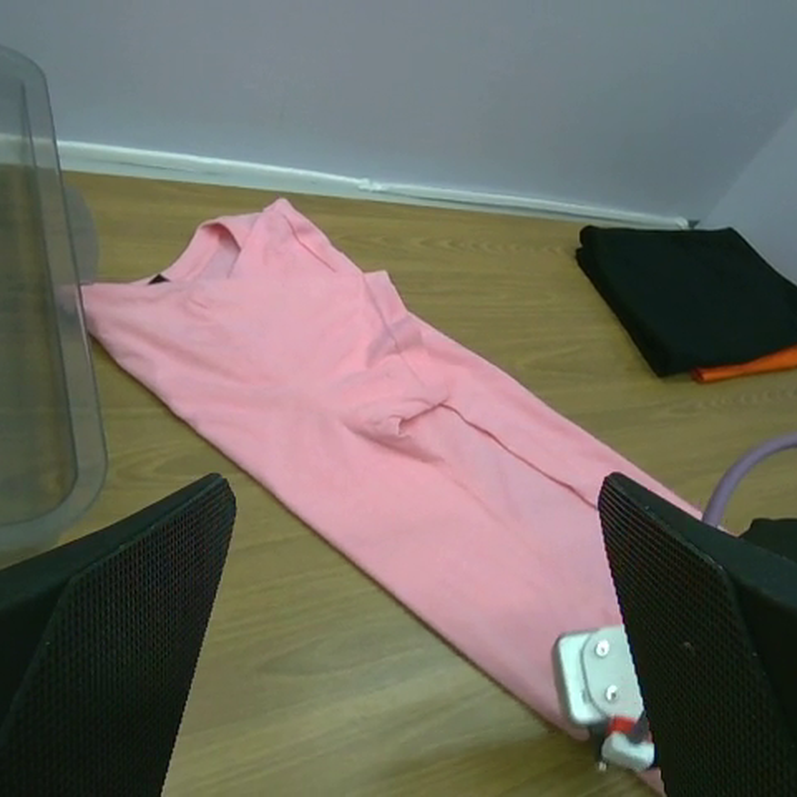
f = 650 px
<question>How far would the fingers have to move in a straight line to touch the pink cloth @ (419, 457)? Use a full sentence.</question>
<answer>Measured at the fingertips, my distance to the pink cloth is 0.373 m.</answer>
